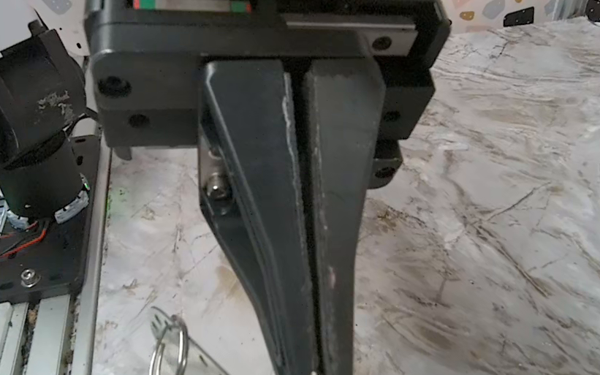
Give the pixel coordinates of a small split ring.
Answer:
(168, 368)

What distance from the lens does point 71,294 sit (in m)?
0.379

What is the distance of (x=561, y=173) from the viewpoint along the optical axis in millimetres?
480

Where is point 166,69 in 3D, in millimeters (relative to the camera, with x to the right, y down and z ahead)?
(-33, -27, 120)

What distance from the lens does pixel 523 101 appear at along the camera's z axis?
0.582m

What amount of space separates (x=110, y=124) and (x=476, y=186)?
396 millimetres

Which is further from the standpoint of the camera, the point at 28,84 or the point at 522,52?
the point at 522,52

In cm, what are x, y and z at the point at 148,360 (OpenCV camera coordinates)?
(-10.3, 10.9, 33.7)

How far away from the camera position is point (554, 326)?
35.2cm

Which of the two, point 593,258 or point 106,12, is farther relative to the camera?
point 593,258

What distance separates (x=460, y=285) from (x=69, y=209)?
1.087 feet

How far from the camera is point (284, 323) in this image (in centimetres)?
11.1

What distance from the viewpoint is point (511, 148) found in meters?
0.512

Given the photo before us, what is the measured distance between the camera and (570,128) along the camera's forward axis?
1.766 ft

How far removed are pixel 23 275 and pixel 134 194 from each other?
0.118 m

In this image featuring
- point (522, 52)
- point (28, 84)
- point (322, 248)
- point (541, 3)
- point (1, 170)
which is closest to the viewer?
point (322, 248)

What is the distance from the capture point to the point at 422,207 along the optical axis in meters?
0.447
